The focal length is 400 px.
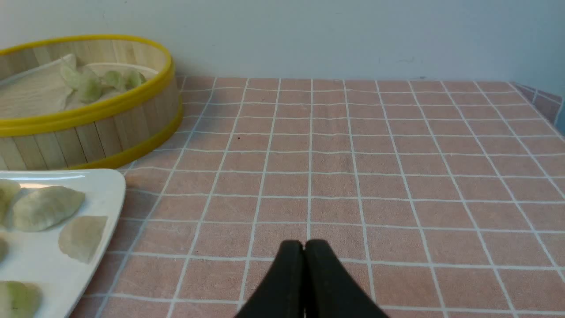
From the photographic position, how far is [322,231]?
0.348 m

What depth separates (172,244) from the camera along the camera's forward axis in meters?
0.336

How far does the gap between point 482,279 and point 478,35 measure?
0.397m

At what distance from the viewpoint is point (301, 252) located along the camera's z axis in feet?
0.344

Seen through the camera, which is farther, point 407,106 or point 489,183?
point 407,106

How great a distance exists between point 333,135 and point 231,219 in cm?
18.1

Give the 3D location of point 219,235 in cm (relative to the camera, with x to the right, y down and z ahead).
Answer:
(-6.2, 6.0, 34.5)

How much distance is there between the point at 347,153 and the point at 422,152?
0.274 ft

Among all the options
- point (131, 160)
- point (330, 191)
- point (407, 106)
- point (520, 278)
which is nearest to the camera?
point (520, 278)

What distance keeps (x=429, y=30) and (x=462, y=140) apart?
18.9 cm

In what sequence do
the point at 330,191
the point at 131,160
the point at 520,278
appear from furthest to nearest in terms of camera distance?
the point at 131,160 → the point at 330,191 → the point at 520,278

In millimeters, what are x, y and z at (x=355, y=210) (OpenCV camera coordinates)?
(60, 41, 370)

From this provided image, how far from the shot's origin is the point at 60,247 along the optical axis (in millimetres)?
313

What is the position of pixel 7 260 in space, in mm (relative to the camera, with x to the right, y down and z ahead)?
(-225, 75, 318)

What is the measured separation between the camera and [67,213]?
1.163ft

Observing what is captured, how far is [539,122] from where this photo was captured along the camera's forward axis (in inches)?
19.87

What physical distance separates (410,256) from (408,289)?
3.3cm

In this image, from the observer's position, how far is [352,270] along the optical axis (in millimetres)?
312

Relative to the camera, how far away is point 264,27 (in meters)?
0.581

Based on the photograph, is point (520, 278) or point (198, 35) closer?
point (520, 278)

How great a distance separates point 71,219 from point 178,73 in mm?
339

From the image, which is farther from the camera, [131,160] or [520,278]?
[131,160]

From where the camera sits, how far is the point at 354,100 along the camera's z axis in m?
0.559
